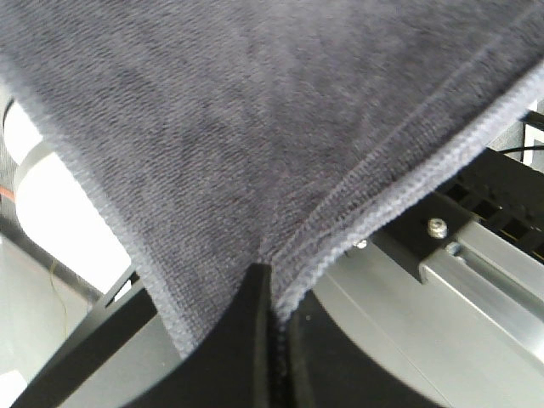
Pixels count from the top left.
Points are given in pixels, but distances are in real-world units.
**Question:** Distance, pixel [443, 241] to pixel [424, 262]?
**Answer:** 0.016 m

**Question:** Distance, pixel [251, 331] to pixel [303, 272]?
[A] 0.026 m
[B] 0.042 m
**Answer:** A

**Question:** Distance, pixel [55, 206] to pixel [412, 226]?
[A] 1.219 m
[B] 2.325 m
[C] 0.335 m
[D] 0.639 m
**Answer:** C

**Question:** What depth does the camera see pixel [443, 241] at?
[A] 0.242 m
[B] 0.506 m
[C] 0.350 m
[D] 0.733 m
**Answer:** A

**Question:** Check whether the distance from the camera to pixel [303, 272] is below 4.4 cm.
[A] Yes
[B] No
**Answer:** B

